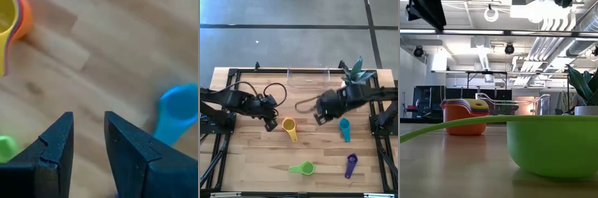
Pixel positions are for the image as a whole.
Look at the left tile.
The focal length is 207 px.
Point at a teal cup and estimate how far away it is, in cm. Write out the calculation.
Position in the image: (178, 112)
Endpoints: (161, 96), (190, 125)
Size in pixels = sqrt((190 - 161)^2 + (125 - 96)^2) = 41 px
Real size: about 6.5 cm
Depth = focal length * real size / size in pixels = 207 * 6.5 / 41 = 32.8 cm
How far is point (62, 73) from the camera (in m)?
0.372
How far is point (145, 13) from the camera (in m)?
0.337
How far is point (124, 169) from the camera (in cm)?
7.7
